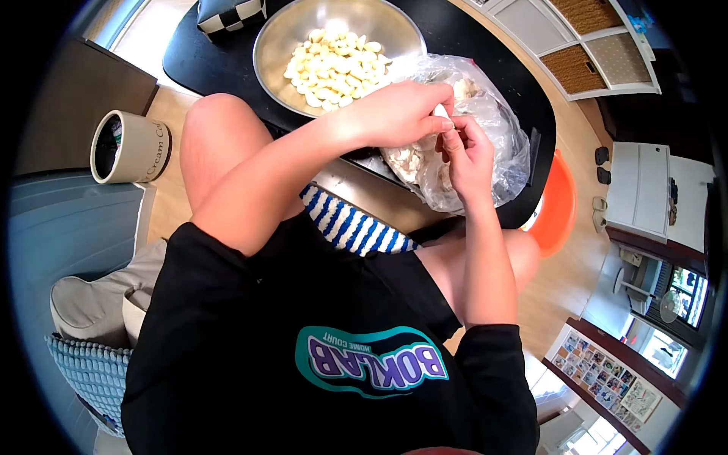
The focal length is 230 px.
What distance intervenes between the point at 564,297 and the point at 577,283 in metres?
0.251

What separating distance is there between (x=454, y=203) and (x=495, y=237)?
0.310 ft

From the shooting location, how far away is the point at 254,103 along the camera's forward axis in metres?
0.313

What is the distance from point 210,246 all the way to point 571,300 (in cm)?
211.8

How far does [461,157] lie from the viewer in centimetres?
26.0

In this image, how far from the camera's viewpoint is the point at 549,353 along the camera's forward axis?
4.259 ft

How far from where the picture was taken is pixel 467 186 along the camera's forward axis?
0.274m

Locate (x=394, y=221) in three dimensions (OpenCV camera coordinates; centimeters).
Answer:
(10.4, -5.3, 85.4)

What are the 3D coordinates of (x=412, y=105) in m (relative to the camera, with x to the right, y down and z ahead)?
(0.046, -0.129, 0.202)

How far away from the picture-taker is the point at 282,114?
331 mm

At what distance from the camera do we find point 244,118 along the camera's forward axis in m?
0.249

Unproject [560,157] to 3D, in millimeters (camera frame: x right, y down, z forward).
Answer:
(683, -278, 573)

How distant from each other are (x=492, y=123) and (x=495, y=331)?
12.64 inches

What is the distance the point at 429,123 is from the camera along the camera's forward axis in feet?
0.767

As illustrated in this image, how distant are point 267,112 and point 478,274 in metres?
0.425

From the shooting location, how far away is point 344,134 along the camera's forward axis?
0.200m

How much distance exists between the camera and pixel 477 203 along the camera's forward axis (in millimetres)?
281

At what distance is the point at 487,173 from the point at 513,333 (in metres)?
0.258
